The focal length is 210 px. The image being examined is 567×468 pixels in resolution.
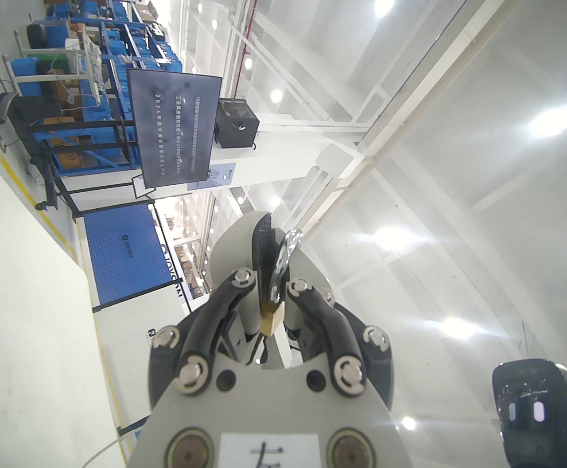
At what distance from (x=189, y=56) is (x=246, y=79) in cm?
302.0

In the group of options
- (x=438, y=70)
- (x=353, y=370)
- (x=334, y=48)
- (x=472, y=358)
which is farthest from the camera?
(x=334, y=48)

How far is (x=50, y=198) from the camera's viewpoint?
180.1cm

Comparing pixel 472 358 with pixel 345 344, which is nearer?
pixel 345 344

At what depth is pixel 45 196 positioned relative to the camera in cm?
177.4

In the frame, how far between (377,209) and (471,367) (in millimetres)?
2603

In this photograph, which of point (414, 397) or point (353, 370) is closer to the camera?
point (353, 370)

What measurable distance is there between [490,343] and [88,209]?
510.5cm

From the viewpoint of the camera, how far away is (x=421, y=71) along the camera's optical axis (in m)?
1.979

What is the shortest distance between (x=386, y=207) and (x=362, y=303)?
1.918 m

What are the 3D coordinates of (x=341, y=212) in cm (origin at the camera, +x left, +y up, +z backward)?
(-129.4, 41.7, -411.1)

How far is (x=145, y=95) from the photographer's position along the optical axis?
1456mm

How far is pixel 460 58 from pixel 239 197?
5.151m

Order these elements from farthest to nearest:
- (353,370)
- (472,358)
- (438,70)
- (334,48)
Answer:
(334,48) > (472,358) > (438,70) > (353,370)

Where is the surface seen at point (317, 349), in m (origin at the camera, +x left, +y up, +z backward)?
(-0.018, -0.048, -0.086)

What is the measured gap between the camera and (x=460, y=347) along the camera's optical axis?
2.822 metres

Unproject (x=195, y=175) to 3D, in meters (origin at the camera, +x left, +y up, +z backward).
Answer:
(0.769, 0.559, -2.017)

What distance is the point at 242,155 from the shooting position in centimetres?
232.3

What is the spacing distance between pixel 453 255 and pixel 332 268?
2.199 meters

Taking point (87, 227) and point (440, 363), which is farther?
point (440, 363)

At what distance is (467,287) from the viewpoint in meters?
2.475

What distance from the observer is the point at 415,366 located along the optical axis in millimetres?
3396

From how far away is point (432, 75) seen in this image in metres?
1.952
